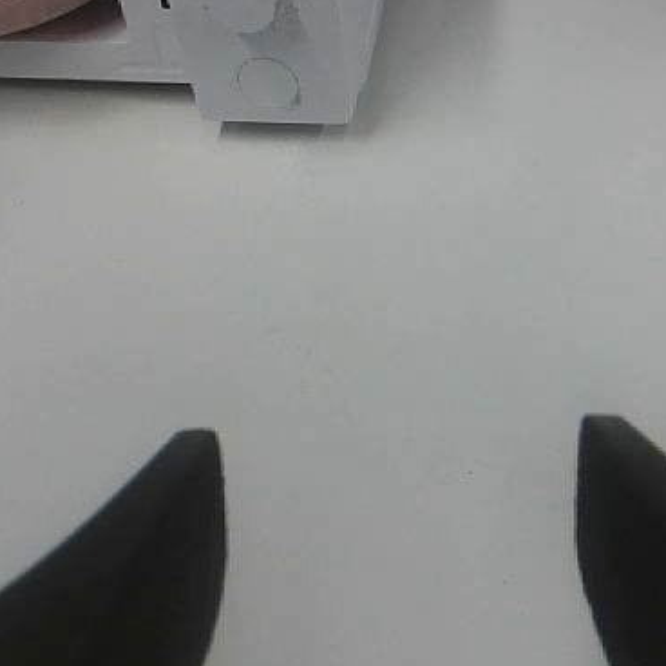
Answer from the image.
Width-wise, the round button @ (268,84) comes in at 32 millimeters.
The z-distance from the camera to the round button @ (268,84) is 497 millimeters.
